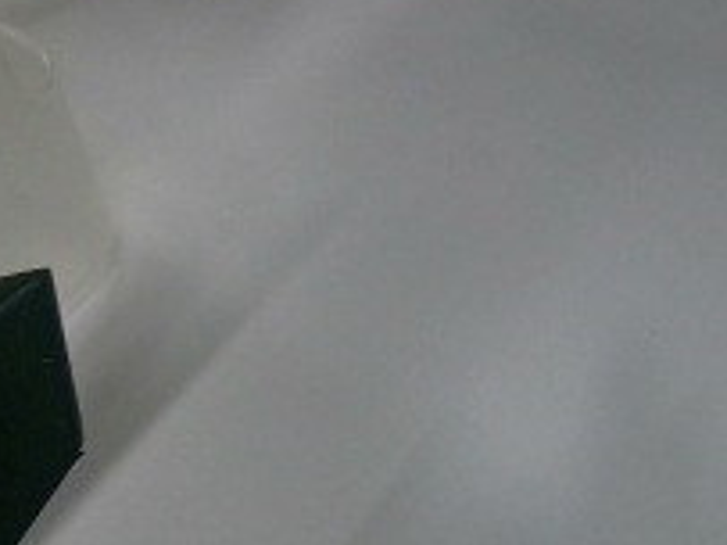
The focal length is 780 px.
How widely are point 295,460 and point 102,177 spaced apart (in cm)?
10.7

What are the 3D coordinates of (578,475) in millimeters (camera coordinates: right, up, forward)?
(41, -39, 144)

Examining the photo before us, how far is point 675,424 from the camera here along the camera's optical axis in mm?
148

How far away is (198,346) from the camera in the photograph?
0.177 meters

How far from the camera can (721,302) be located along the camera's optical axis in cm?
16.4

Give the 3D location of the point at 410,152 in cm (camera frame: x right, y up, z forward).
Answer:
(1.3, 3.2, 20.8)

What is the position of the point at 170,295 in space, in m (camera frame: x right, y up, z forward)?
(-0.046, -0.006, 0.188)

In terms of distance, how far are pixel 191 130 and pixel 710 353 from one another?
151 millimetres

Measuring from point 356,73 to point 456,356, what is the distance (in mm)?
105

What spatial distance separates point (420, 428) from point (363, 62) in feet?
0.407

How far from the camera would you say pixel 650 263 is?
174 mm

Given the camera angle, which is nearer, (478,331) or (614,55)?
(478,331)

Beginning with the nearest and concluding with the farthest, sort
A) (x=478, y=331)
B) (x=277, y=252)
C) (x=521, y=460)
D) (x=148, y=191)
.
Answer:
(x=521, y=460)
(x=478, y=331)
(x=277, y=252)
(x=148, y=191)

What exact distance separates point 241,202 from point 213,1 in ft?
0.324

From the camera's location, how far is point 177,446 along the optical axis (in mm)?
161

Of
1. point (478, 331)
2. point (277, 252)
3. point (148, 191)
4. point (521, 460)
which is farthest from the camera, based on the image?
point (148, 191)

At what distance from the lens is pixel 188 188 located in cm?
21.2

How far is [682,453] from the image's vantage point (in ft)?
0.471

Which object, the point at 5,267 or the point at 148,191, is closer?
the point at 5,267

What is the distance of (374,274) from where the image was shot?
18.3 cm

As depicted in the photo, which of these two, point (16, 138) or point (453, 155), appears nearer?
point (16, 138)

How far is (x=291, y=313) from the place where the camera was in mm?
179

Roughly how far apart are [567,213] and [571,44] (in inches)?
2.66
